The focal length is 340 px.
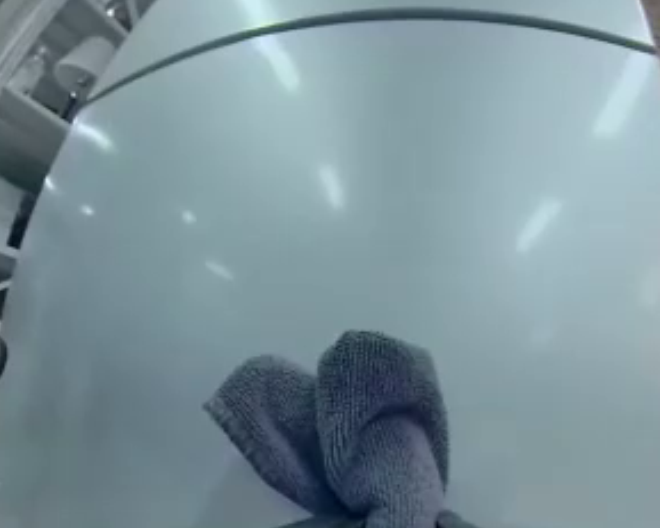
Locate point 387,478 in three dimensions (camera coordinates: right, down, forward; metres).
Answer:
(0.014, 0.060, 0.084)

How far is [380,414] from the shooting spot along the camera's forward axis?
9.3 centimetres

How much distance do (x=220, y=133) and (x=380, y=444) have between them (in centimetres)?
19.8

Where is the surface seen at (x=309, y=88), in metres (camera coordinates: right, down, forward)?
(-0.014, -0.102, 0.201)

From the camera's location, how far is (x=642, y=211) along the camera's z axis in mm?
121

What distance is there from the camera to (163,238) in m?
0.20

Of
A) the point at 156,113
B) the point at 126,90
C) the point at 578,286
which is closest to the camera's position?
the point at 578,286

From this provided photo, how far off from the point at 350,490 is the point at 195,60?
30.5cm

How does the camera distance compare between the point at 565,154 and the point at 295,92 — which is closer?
the point at 565,154

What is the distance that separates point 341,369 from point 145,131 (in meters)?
0.24

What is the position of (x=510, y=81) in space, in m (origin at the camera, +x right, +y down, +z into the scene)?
(0.087, -0.099, 0.160)

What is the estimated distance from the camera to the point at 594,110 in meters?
0.14

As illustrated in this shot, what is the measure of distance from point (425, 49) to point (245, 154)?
0.379ft

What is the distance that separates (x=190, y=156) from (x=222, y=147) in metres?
0.03

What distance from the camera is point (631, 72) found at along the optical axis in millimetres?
142

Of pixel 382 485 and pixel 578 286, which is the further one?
pixel 578 286

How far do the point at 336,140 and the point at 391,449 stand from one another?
0.15 m

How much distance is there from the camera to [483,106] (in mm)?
159

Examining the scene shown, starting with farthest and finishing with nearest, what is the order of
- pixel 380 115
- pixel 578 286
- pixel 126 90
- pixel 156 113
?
pixel 126 90
pixel 156 113
pixel 380 115
pixel 578 286

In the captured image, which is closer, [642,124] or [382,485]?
[382,485]

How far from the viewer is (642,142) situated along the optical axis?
0.418ft

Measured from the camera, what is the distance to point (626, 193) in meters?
0.13

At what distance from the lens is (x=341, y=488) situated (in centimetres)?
8.9
